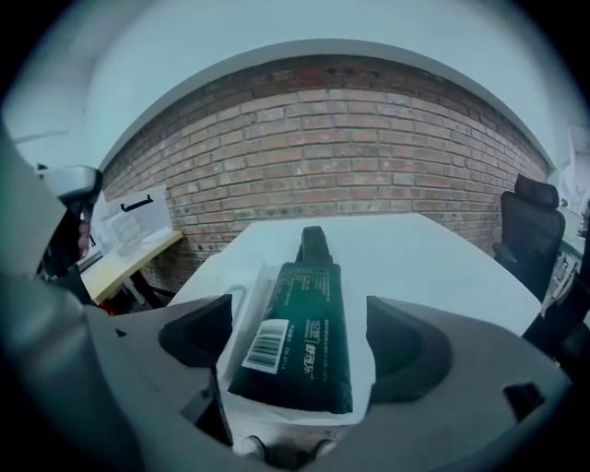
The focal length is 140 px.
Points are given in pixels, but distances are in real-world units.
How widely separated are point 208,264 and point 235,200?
1.307 feet

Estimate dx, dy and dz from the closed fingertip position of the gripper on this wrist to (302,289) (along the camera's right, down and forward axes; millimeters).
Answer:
(15, 4, 30)

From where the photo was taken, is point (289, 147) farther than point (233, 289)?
Yes

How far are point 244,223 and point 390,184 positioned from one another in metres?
0.692

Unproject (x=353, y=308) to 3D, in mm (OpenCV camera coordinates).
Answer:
(92, 119, 197)

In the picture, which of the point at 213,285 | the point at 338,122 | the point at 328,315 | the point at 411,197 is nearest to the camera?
the point at 328,315

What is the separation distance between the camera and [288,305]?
120mm

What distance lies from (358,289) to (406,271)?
127 millimetres

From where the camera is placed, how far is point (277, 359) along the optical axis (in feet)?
0.252

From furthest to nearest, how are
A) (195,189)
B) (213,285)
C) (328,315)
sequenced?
(195,189) → (213,285) → (328,315)

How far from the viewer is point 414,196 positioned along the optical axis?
51.5 centimetres

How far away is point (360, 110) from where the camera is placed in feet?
1.350

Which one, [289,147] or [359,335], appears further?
[289,147]

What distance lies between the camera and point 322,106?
16.77 inches

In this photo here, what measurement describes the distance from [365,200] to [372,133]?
0.921ft

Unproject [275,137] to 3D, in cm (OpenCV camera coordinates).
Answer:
(-8.1, -38.4, 49.5)

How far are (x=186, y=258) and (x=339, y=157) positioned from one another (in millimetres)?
1102

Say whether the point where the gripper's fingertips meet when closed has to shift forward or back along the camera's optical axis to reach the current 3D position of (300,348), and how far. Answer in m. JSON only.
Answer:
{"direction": "back", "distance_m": 0.024}

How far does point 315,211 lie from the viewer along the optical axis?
601mm

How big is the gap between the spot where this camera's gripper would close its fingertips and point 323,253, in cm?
15.9

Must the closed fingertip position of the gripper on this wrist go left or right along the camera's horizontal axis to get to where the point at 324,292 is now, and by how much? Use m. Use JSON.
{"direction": "right", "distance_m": 0.036}

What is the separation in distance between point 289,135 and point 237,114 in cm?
25.2

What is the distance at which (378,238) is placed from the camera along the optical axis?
1.284ft

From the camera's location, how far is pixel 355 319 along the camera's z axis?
0.178m

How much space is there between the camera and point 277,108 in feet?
1.457

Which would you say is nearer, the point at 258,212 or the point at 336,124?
the point at 336,124

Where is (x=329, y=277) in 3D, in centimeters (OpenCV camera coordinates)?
(4.0, 5.2, 15.5)
